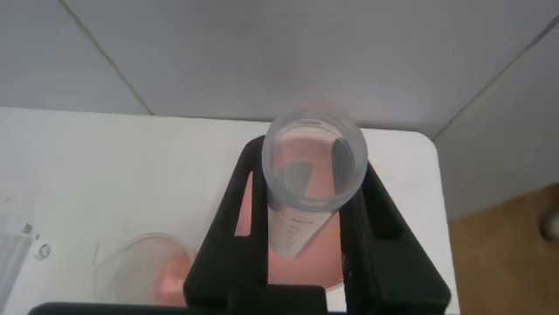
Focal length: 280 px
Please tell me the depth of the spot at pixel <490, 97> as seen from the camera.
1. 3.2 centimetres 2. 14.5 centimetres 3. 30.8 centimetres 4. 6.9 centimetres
3
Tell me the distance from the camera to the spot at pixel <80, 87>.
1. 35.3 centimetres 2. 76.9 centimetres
1
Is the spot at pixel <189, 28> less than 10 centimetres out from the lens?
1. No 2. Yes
1
